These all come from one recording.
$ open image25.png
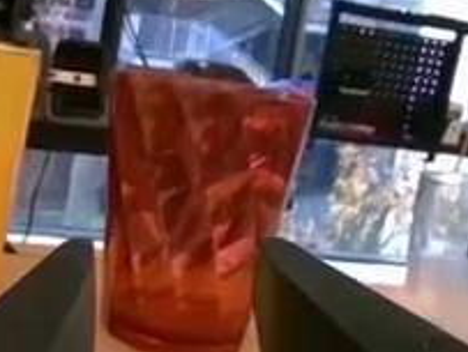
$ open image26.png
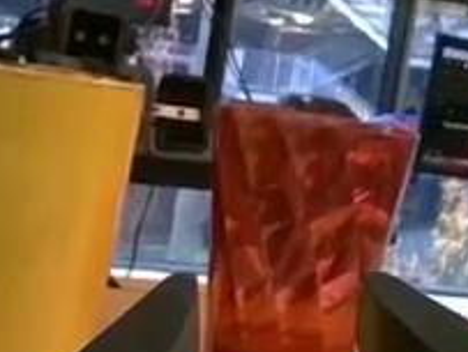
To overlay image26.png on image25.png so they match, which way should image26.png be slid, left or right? left
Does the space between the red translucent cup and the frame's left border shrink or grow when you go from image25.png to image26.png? grow
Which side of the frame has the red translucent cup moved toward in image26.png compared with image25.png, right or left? right
